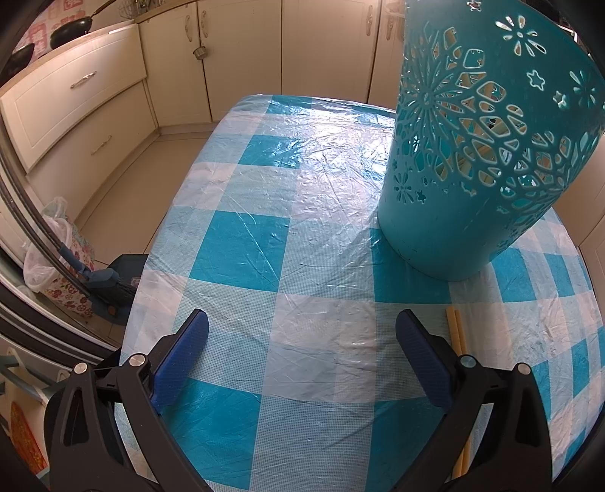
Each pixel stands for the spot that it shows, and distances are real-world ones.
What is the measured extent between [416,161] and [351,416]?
0.128 m

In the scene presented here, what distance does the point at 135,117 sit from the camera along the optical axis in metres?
0.818

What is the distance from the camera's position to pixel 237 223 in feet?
0.503

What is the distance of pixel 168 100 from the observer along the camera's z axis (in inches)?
34.73

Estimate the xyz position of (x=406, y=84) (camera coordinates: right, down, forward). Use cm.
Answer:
(5.2, -8.0, 8.6)

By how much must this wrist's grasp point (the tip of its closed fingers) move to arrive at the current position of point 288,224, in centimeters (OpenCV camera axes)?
(-0.8, -4.9, 2.4)

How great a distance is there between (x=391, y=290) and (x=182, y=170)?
100.3cm

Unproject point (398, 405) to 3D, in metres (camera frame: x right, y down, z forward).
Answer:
(0.049, 0.081, 0.089)

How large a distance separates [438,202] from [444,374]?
0.077 metres

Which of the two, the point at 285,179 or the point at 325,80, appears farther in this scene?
the point at 325,80

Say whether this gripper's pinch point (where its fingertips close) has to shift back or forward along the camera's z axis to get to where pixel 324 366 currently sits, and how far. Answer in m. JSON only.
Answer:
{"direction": "back", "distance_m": 0.027}

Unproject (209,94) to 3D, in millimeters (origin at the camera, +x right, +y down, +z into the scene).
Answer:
(-433, -718, 868)

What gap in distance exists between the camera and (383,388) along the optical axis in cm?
9.6

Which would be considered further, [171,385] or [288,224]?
[288,224]

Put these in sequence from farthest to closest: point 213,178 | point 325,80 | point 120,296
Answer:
point 325,80 > point 120,296 > point 213,178

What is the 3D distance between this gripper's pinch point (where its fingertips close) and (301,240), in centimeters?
4.2

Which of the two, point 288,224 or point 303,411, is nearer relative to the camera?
point 303,411

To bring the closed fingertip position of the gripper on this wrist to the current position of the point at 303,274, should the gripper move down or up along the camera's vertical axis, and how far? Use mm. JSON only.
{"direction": "up", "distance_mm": 18}

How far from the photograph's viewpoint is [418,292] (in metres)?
0.128

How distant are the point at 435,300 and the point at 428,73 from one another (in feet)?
0.410

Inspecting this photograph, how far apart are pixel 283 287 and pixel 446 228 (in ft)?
0.309

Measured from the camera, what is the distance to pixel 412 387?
0.311ft

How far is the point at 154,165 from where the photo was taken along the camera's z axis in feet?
2.993

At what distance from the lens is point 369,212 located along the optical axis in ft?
0.542

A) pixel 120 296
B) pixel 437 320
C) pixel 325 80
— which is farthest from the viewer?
pixel 325 80

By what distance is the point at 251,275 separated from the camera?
131 millimetres

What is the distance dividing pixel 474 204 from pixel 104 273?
1.729 ft
